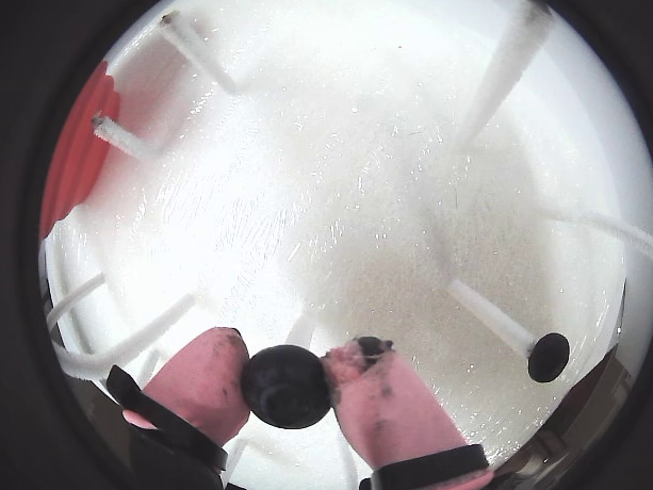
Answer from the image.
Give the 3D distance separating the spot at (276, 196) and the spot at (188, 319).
Roughly 2.7 inches.
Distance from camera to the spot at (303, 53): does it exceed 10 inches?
no
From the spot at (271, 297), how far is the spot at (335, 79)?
Around 4.0 inches, point to point.
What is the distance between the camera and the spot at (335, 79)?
Depth: 6.8 inches.
